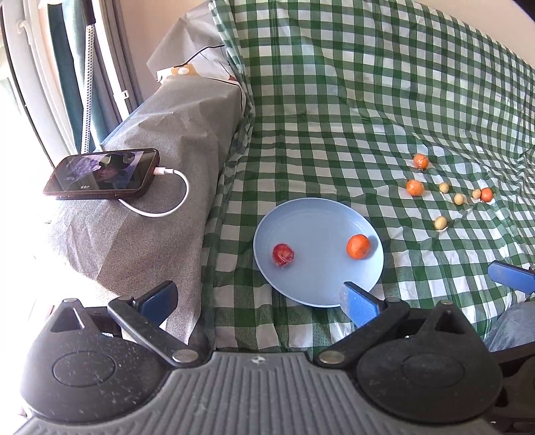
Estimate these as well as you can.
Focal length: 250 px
The horizontal direction the phone must move in the image to reach the orange at 357,248 is right.
Moving the phone over to the blue plate at 316,227 requires a horizontal shift in the frame to the right.
The horizontal direction the checked cloth at 359,86 must move in the image to reach the phone is left.
In this picture, the phone is positioned, with respect to the red fruit at 283,254, to the left.
the checked cloth at 359,86 is the destination; in depth from the camera, the orange at 357,248 goes farther
the phone is the destination; in depth from the camera, the blue plate at 316,227 goes closer
Compared with the checked cloth at 359,86, the red fruit at 283,254 is, in distance from the camera, closer.
